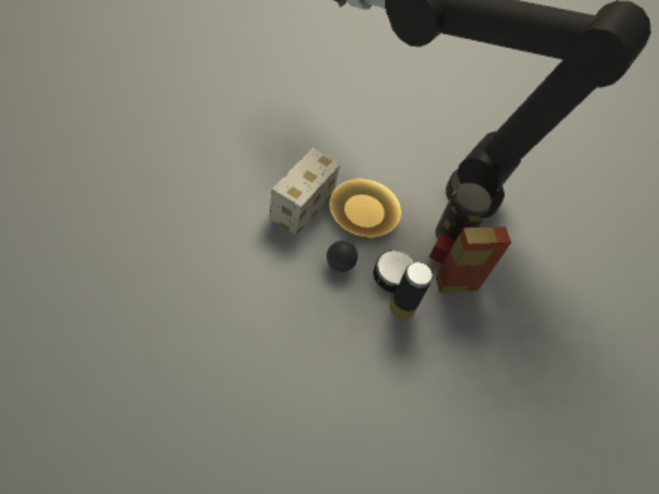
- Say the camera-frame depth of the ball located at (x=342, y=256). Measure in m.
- 1.20 m.
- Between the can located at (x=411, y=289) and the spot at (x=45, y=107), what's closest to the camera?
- The can located at (x=411, y=289).
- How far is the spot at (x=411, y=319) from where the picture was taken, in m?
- 1.21 m.
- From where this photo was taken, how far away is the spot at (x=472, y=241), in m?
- 1.11 m.
